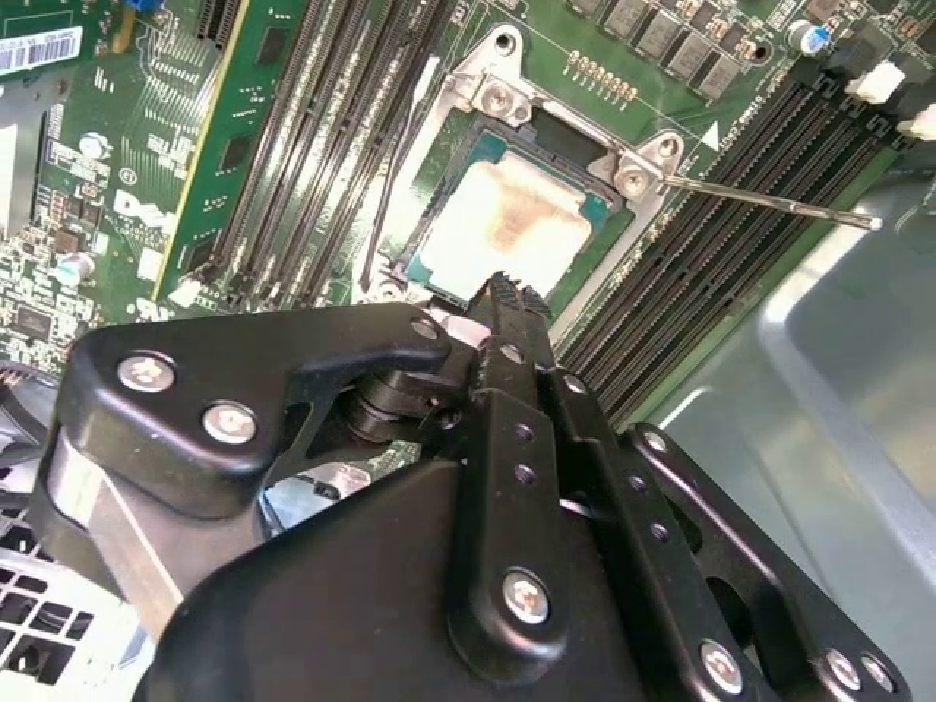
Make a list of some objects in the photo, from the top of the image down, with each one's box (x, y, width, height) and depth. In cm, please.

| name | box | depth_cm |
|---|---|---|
| green motherboard | [0, 0, 936, 421] | 14.2 |
| green ram module | [154, 0, 152, 300] | 13.2 |
| black ram slot | [291, 0, 164, 306] | 15.1 |
| black ram slot | [211, 0, 121, 276] | 17.7 |
| black ram slot | [244, 1, 132, 294] | 15.1 |
| black ram slot | [269, 3, 141, 281] | 16.9 |
| metal cpu socket bracket | [390, 23, 294, 318] | 15.5 |
| black ram slot | [562, 72, 339, 351] | 16.6 |

